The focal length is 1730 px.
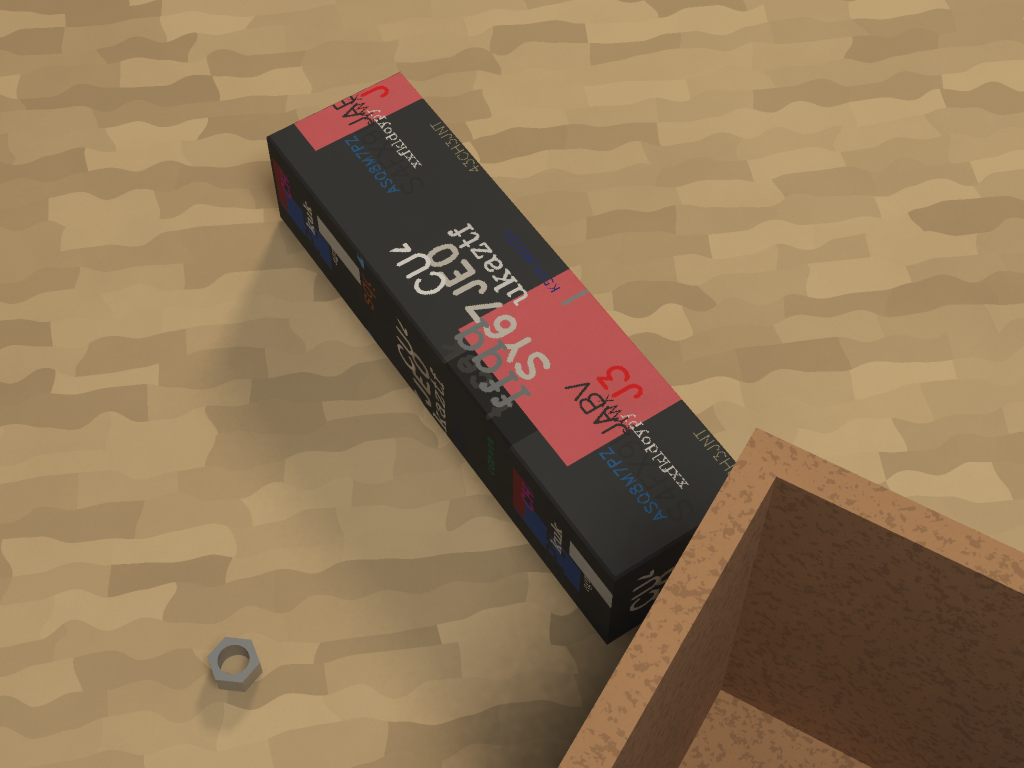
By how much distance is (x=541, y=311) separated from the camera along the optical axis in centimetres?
49.7

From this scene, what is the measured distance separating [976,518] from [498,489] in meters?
0.140

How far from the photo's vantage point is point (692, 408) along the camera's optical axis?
20.79 inches

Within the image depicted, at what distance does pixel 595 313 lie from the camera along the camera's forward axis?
1.631 ft

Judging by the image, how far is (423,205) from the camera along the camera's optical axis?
0.519m

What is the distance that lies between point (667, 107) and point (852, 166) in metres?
0.066

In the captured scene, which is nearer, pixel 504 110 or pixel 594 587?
pixel 594 587

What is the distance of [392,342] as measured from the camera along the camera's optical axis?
1.719ft

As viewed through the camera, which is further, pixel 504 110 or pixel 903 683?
pixel 504 110

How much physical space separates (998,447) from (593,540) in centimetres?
14.2

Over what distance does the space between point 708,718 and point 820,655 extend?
0.053 meters

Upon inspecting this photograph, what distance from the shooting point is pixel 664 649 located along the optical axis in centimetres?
35.5

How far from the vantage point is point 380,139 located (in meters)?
0.533

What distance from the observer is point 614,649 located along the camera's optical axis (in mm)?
485

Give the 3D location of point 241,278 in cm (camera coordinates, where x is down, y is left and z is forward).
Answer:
(-3.4, 8.7, 55.5)

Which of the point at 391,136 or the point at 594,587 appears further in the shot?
the point at 391,136

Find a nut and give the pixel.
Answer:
(228, 651)

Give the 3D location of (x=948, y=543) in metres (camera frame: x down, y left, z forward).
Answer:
(0.034, -0.093, 0.368)
